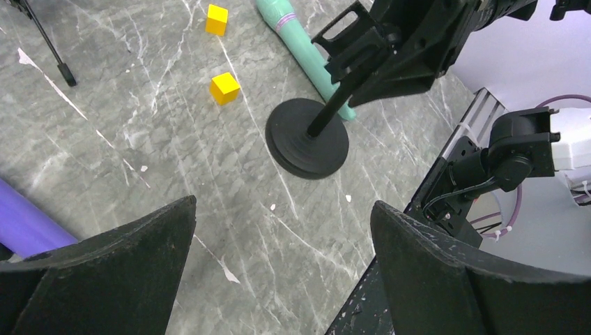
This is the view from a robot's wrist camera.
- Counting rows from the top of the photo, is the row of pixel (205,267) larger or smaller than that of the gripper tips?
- The row number is larger for pixel (205,267).
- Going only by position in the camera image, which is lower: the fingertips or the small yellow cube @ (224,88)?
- In the camera image, the fingertips appear lower than the small yellow cube @ (224,88).
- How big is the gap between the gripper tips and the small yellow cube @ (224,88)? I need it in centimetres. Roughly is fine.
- It's 25 centimetres.
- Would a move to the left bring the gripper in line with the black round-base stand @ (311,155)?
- No.
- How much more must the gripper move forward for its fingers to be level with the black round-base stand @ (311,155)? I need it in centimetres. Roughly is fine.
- Approximately 18 centimetres.
